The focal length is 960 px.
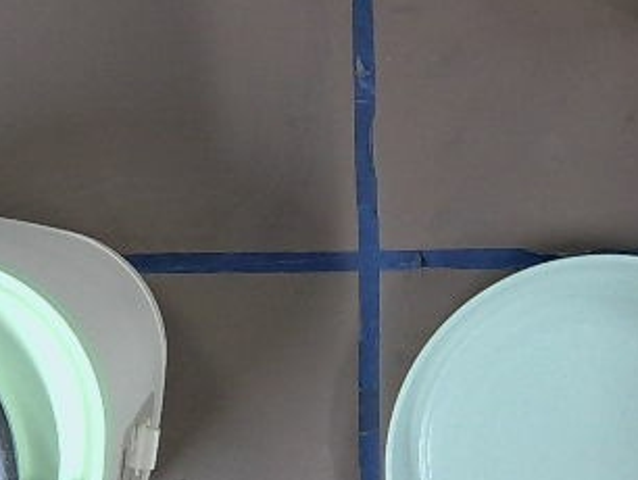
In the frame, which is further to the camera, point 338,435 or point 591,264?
point 338,435

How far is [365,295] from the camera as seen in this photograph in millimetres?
478

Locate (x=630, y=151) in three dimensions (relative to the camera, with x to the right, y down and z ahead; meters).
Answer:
(0.149, -0.043, 0.464)

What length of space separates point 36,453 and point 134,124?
210 mm

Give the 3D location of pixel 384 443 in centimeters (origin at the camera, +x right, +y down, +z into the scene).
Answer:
(3.2, 10.1, 48.5)

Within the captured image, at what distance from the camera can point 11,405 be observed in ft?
0.984

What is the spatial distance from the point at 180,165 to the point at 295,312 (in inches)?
3.62

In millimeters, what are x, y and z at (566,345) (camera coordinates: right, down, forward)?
(118, 50, 466)

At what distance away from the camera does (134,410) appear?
377 millimetres

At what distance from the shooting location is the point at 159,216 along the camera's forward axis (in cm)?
47.8

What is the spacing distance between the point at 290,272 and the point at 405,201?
0.066m

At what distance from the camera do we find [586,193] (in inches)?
18.39

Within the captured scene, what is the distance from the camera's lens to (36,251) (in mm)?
369

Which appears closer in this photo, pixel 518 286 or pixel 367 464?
pixel 518 286

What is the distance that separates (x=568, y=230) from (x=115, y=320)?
22.3 cm

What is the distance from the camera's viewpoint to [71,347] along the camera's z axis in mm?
318

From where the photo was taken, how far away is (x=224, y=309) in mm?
481

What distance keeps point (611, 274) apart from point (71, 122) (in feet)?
0.886

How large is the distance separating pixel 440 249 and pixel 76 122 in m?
0.191

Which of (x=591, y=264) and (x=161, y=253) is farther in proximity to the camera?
(x=161, y=253)

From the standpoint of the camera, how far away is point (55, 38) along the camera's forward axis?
470 mm
